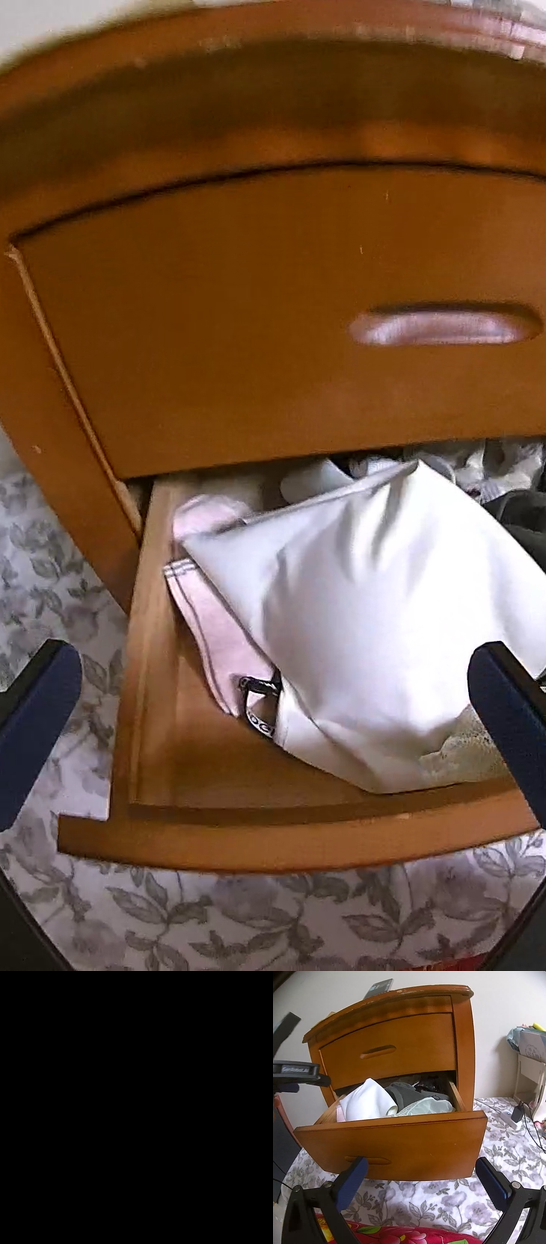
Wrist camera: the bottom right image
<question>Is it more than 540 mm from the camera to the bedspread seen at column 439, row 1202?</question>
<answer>no</answer>
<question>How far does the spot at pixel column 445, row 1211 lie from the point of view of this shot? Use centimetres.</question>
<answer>24.0</answer>
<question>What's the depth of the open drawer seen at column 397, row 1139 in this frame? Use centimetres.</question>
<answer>16.6</answer>
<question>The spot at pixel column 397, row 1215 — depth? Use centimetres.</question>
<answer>24.9</answer>
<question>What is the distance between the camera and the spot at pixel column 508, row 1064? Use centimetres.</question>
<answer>57.1</answer>
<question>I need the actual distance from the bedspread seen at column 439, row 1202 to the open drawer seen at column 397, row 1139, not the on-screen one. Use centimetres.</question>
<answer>24.7</answer>
